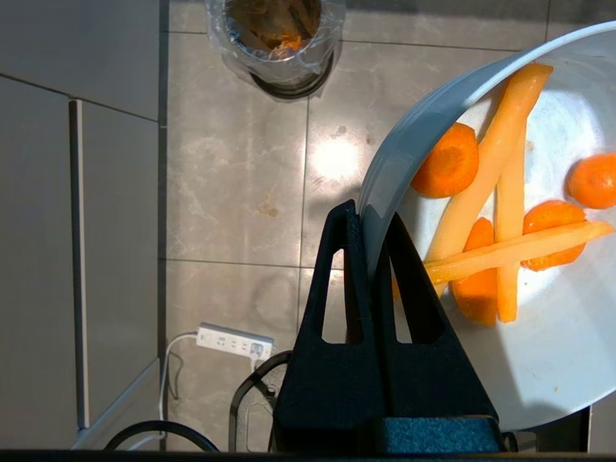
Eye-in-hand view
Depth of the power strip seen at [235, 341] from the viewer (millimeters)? about 1156mm
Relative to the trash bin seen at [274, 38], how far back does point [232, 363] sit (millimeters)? about 232mm
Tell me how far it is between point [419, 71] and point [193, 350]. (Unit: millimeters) about 984mm
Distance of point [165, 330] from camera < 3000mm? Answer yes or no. yes
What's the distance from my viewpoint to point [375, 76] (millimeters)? about 1075mm
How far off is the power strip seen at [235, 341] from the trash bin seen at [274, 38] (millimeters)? about 781mm
